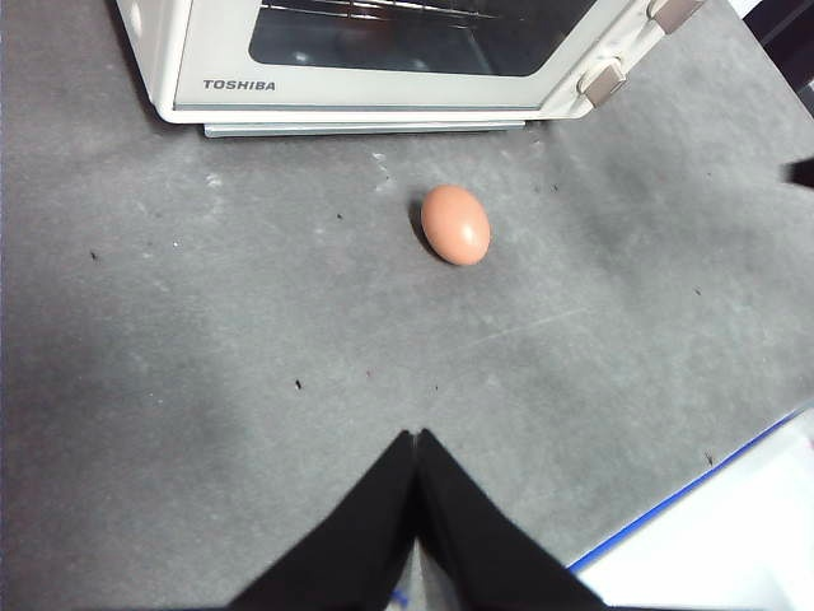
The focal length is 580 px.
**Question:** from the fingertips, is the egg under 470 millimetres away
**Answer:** yes

